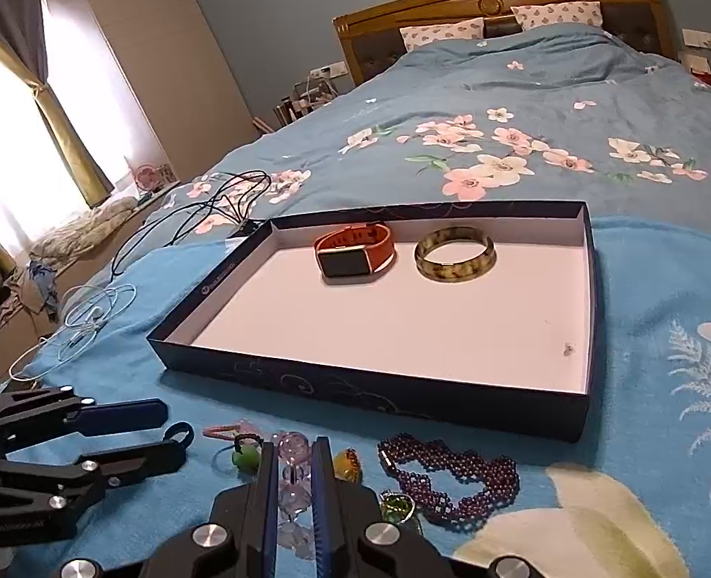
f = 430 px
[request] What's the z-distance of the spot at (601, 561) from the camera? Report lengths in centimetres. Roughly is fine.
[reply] It's about 12 centimetres away.
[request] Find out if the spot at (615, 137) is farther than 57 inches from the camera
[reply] No
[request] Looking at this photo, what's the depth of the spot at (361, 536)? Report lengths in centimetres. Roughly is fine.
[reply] Depth: 7 centimetres.
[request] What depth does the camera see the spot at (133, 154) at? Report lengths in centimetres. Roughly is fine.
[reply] Roughly 244 centimetres from the viewpoint.
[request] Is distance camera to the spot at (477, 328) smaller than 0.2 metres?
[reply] No
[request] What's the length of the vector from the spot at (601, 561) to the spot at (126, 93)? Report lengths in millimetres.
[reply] approx 2793 millimetres
